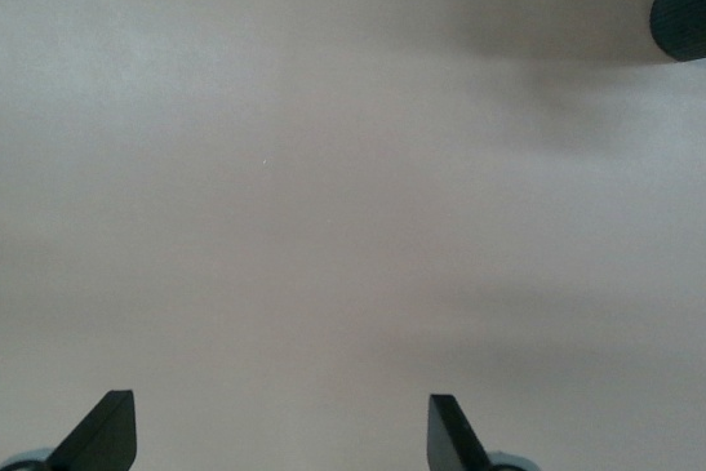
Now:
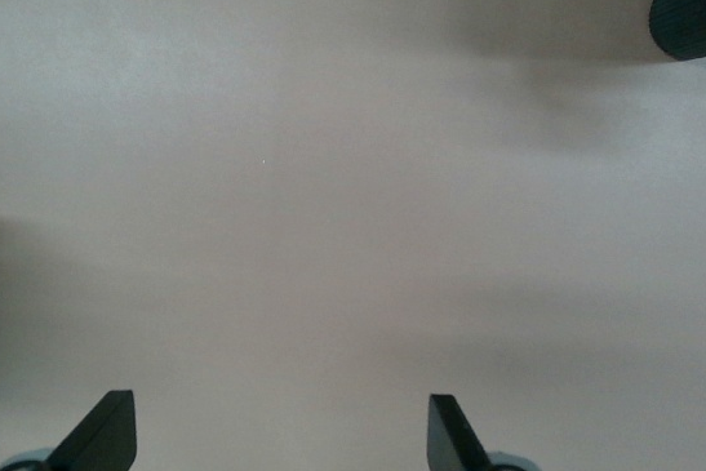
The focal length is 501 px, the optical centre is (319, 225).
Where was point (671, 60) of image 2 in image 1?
[672, 60]
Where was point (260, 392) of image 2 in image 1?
[260, 392]
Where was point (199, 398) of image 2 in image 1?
[199, 398]
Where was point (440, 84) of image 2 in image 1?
[441, 85]
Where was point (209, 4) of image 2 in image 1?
[210, 4]
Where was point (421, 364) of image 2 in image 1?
[421, 364]
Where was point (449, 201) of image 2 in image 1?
[450, 202]
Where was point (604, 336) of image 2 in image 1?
[605, 336]
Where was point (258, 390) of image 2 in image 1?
[259, 390]
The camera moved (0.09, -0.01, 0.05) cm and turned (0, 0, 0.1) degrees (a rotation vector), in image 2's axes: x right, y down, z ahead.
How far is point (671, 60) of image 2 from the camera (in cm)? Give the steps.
Same point in image 1: (672, 60)
Lens distortion: small
With the camera's turn undone = (672, 60) rotated by (0, 0, -0.1) degrees = (672, 59)
Shift in x = 672 - 671 = 1 px, too small to triangulate
Depth ≈ 55.6 cm
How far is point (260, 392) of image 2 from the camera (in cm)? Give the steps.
Same point in image 1: (260, 392)
Lens distortion: small
With the camera's turn undone = (260, 392) rotated by (0, 0, -0.1) degrees = (260, 392)
Shift in x = 260 - 260 = 0 px, too small to triangulate
Depth ≈ 63.1 cm
